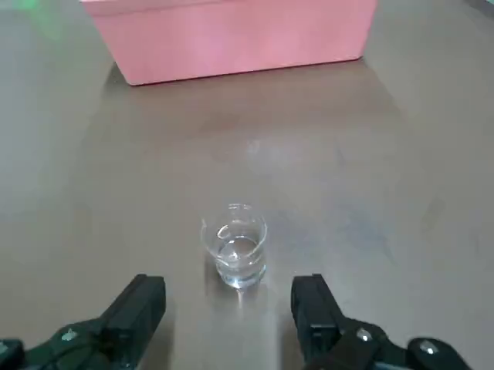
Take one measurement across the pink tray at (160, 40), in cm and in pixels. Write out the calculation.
Actual size ≈ 29.9 cm
Opposite edges: (105, 42), (364, 42)
Size in the image = 364 - 105 = 259 px
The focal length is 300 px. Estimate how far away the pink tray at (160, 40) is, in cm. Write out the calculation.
Distance from the camera = focal length * actual size / size in the image = 300 * 29.9 / 259 = 34.6 cm
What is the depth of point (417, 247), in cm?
21.0
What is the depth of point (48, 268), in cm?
22.3
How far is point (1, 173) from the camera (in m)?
0.297
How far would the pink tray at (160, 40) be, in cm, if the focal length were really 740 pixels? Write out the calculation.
Distance from the camera = focal length * actual size / size in the image = 740 * 29.9 / 259 = 85.4 cm
